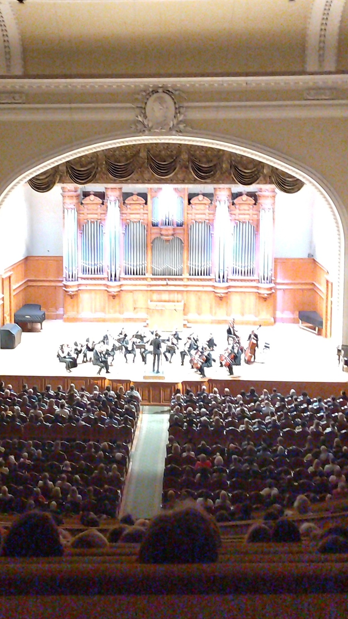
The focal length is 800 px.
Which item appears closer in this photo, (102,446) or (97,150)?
(102,446)

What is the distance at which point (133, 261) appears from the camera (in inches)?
793

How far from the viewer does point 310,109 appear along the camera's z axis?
14463mm

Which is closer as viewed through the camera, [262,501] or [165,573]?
[165,573]

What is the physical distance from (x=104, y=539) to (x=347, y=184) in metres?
13.0

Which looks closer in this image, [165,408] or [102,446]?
[102,446]

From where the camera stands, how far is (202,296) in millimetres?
20175

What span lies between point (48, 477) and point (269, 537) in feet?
19.7

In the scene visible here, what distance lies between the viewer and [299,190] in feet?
60.6

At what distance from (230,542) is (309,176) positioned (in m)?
12.7

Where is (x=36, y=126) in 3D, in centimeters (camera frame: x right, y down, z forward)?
(-258, -344, 1470)

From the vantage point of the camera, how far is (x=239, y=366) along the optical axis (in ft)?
52.7

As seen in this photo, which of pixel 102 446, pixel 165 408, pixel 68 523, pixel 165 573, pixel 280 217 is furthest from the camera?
pixel 280 217

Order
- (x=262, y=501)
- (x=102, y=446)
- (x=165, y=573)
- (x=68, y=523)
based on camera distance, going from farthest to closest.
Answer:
(x=102, y=446) > (x=262, y=501) > (x=68, y=523) > (x=165, y=573)

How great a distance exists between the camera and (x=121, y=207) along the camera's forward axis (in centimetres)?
1990

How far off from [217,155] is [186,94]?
302 centimetres

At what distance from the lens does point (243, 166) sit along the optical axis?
17.2m

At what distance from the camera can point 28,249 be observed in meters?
21.2

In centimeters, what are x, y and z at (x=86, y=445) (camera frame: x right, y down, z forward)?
(-111, 170, 1019)

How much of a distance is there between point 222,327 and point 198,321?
66 cm

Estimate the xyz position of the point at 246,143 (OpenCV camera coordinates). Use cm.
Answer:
(134, -307, 1465)

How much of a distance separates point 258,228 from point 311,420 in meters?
8.92

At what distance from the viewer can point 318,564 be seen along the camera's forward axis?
1489 millimetres
